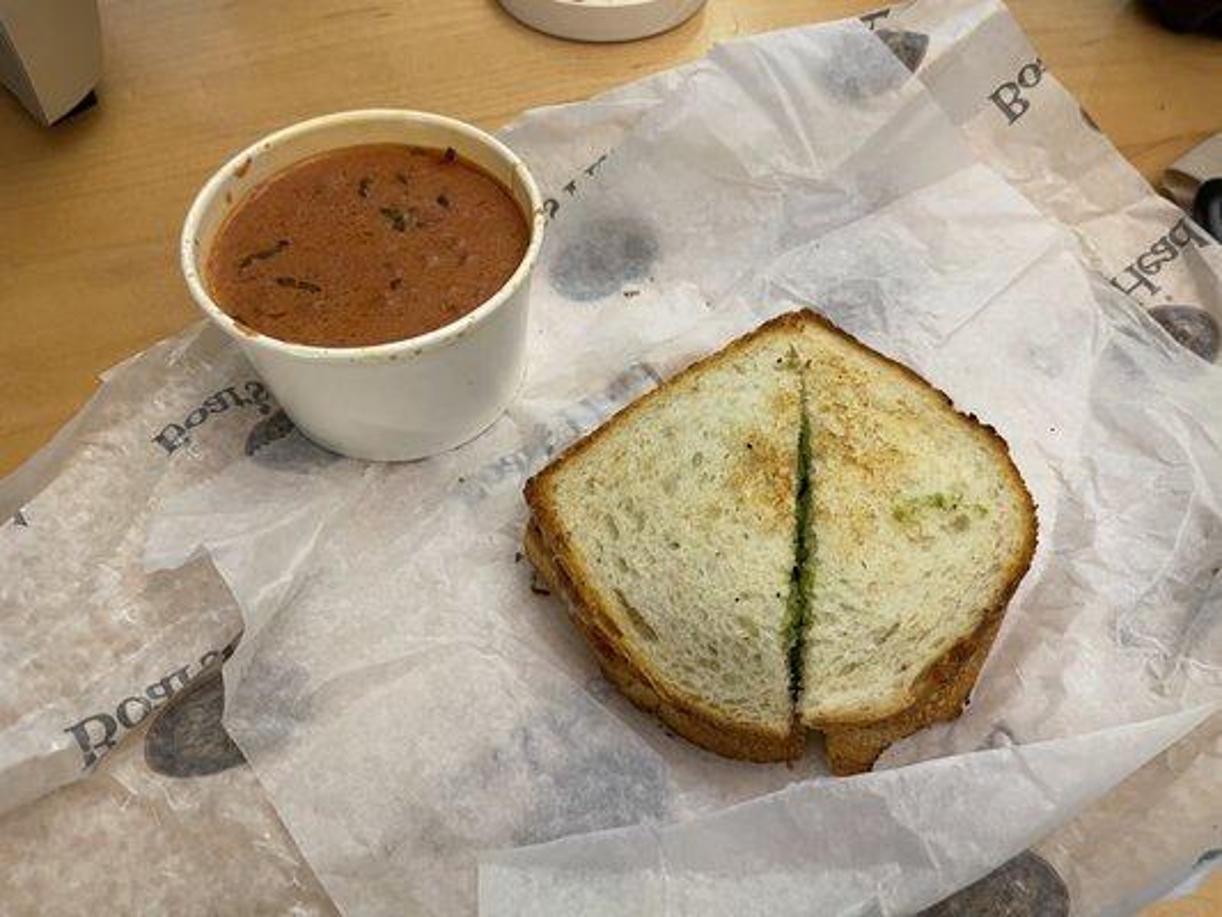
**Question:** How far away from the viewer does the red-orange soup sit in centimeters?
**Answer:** 46.6

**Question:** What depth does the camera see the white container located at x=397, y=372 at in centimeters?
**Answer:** 46.0

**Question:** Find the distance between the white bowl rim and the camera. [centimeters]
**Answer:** 45.0

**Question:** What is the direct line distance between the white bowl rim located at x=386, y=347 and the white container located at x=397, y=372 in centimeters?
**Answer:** 1.2

